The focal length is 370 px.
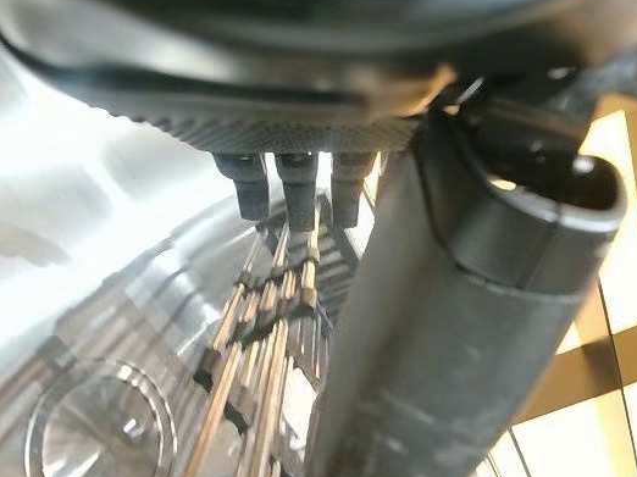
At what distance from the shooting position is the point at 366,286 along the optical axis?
0.200ft

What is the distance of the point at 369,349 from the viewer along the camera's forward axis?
0.197 feet

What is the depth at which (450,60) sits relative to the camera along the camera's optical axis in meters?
0.048

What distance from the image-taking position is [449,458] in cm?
6.1

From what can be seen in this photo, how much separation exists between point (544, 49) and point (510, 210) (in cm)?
2.1

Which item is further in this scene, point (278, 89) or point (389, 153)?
point (389, 153)

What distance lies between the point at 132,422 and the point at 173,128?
11.09 inches

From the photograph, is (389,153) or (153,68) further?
(389,153)

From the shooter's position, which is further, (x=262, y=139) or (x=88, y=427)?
(x=88, y=427)

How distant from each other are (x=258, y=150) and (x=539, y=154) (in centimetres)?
6.2

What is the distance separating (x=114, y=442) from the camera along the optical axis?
0.267 m

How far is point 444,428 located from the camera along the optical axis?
0.058 meters

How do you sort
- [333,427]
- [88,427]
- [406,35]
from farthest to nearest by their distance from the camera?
[88,427]
[333,427]
[406,35]

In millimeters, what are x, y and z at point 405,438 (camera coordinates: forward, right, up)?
(60, 15, -34)

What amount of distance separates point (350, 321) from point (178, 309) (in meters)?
0.352

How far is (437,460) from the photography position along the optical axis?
0.061 meters

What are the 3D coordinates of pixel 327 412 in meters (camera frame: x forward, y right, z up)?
(0.071, 0.002, -0.034)

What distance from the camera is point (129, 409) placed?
0.288m

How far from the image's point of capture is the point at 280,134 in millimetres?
83

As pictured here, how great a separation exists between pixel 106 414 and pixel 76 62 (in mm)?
290

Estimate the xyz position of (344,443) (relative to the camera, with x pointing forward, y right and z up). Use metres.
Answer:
(0.067, 0.005, -0.038)

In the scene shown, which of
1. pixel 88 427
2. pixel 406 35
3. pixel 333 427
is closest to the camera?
pixel 406 35
